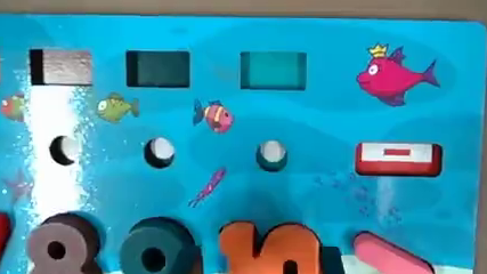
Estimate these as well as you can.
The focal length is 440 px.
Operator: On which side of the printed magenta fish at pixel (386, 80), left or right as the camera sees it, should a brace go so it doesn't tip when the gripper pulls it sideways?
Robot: Left.
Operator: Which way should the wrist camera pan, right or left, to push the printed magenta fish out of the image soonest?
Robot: Left.
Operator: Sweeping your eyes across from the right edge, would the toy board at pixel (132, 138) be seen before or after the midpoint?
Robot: After.
